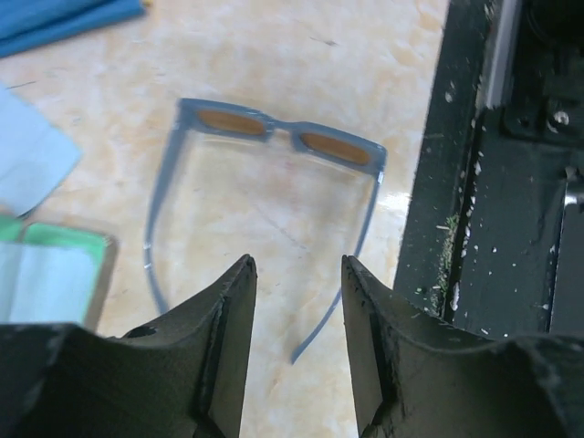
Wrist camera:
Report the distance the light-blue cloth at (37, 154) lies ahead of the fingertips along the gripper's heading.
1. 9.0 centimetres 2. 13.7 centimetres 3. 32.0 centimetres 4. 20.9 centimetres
2. 13.7 centimetres
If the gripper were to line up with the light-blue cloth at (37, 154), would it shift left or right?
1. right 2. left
2. left
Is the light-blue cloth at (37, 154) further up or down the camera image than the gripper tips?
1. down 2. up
2. up
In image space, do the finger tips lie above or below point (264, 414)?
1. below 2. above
2. above
